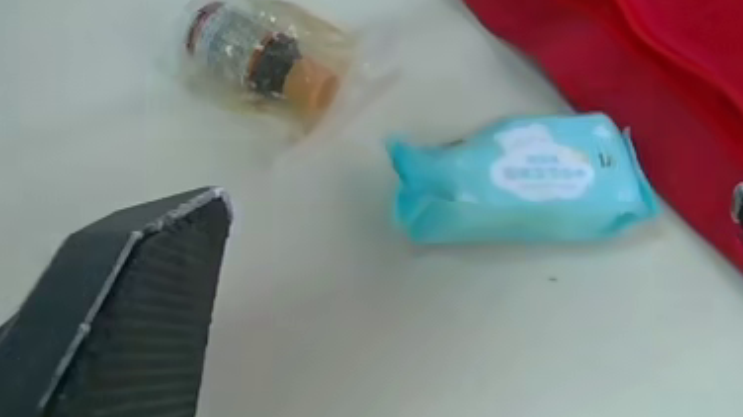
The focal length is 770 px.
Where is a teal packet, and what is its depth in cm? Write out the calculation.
Location: (532, 178)
Endpoints: (400, 189), (641, 174)
Apparent span = √((641 - 400)² + (189 - 174)²) = 241 px
Physical span ≈ 9.0 cm
Depth = focal length × physical span / apparent span = 770 × 9.0 / 241 = 28.8 cm
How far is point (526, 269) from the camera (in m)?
0.282
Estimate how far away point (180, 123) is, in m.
0.306
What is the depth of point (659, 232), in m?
0.295
